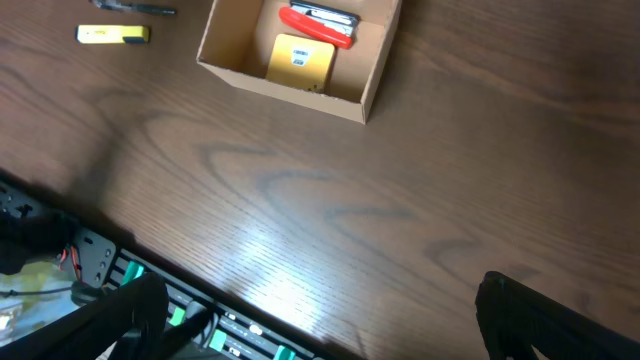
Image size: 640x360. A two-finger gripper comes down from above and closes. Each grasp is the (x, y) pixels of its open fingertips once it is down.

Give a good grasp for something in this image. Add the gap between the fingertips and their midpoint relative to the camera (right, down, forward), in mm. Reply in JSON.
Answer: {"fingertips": [[114, 51], [116, 22]], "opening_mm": 43, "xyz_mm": [-299, -210, 477]}

